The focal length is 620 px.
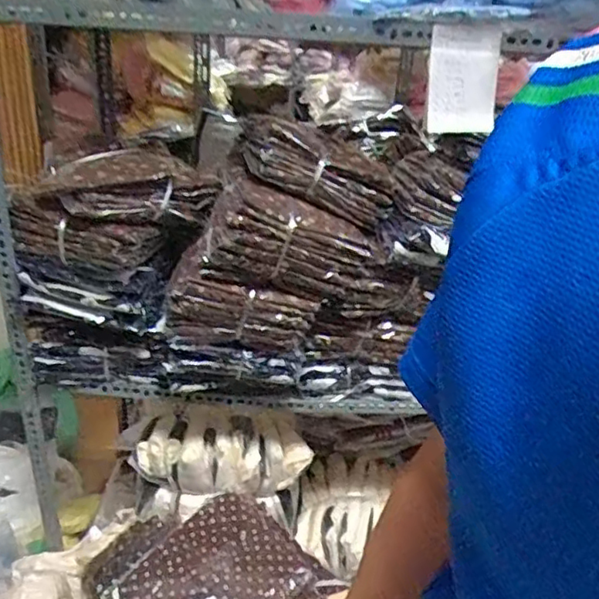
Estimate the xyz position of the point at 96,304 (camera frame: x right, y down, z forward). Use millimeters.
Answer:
(-349, 9, 1064)

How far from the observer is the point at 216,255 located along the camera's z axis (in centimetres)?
99.3

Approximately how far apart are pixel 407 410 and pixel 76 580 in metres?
0.787

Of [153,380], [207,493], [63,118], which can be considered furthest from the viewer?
[63,118]

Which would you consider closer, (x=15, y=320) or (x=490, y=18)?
(x=490, y=18)

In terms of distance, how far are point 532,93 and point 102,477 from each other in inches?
83.89

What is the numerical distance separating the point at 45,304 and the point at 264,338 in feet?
1.291

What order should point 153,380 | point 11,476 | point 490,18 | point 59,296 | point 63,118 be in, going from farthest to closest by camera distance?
point 63,118
point 11,476
point 153,380
point 59,296
point 490,18

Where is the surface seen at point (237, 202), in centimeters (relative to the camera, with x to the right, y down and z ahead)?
(-9.9, -15.5, 98.9)

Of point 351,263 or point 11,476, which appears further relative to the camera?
point 11,476

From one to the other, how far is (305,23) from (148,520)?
1.034m

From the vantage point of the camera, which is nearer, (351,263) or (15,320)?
(351,263)

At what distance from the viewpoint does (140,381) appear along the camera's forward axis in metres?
1.208

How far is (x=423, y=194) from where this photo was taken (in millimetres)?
1018

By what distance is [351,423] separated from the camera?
1.661 meters

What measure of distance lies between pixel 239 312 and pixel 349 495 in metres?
0.768

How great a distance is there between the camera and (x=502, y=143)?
0.851 feet

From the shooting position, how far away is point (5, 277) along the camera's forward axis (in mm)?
1096

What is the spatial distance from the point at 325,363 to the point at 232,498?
1.262 feet

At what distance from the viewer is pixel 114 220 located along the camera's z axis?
1028 mm

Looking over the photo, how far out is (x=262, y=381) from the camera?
1150mm

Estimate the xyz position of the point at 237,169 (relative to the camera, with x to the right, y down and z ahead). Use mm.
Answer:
(-114, -239, 1136)

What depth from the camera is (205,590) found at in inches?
45.37
